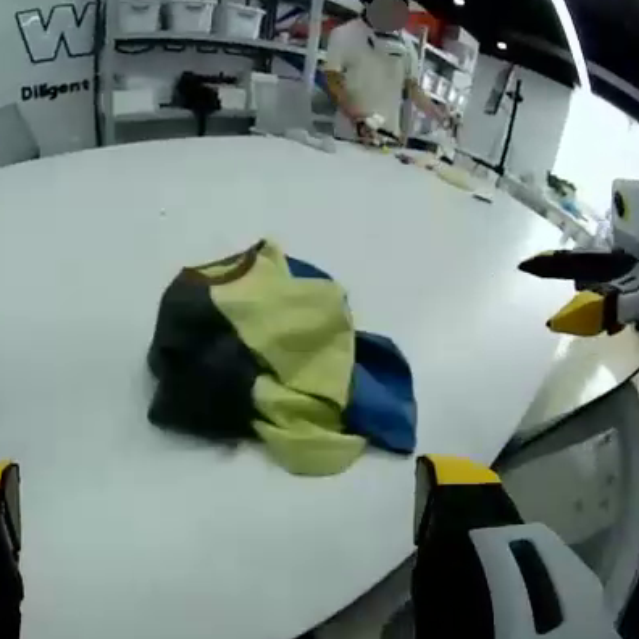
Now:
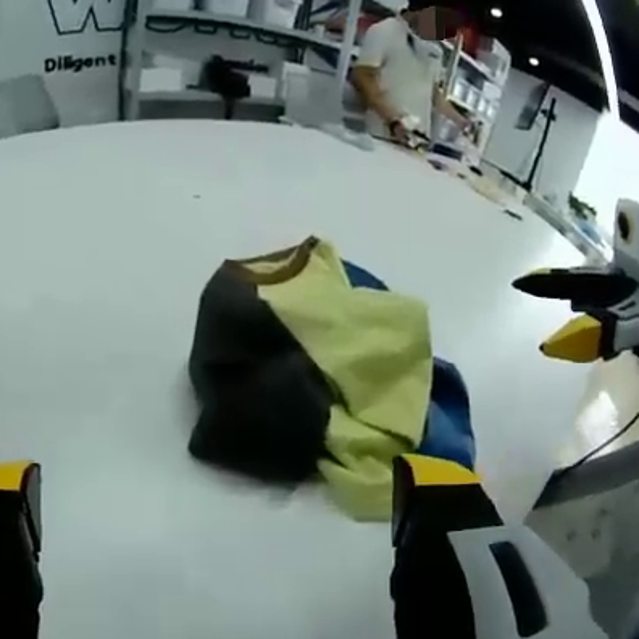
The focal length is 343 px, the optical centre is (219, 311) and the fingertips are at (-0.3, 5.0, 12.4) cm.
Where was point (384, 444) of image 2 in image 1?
[312, 406]
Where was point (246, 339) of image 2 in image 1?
[193, 330]
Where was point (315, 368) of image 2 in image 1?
[243, 346]
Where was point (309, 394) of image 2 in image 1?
[239, 367]
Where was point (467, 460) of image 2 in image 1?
[404, 423]
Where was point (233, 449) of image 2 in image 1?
[179, 415]
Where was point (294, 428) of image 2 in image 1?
[229, 396]
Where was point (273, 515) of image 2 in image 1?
[216, 471]
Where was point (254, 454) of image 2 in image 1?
[196, 418]
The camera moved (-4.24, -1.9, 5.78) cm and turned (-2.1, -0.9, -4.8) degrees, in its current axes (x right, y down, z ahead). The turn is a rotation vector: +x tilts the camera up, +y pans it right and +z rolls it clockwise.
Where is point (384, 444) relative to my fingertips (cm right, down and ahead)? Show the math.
In image 1: (312, 406)
Lens distortion: too large to triangulate
Depth by eye: about 20.4 cm
Right of the camera: about 11.4 cm
Down from the camera: about 9.2 cm
Offset = (right, down, depth) - fingertips = (11.4, 9.2, 20.4) - (-0.3, 5.0, 12.4) = (11.7, 4.2, 8.0) cm
Between the fingers? no
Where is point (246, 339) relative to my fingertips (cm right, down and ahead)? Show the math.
In image 1: (193, 330)
Lens distortion: small
With the camera's turn undone = (193, 330) rotated by (2.1, 0.9, 4.8) degrees = (197, 315)
Disparity in x = 197 - 246 = -49 px
Pixels from centre = 197 - 219 = -22 px
Depth = (focal length * move right - pixels from centre * move ahead) / disparity = (343 * (-4.24) - (-22) * 5.78) / (-49) = (-1454.32 - (-127.16)) / (-49) = -1327.16 / (-49) = 27.1 cm
Right of the camera = (x - centre x) * depth / focal length = (246 - 219) * 27.1 / 343 = 2.1 cm
Down from the camera = (y - centre y) * depth / focal length = (339 - 311) * 27.1 / 343 = 2.2 cm
Offset = (right, down, depth) - fingertips = (2.1, 2.2, 27.1) - (-0.3, 5.0, 12.4) = (2.4, -2.8, 14.7) cm
Between the fingers? no
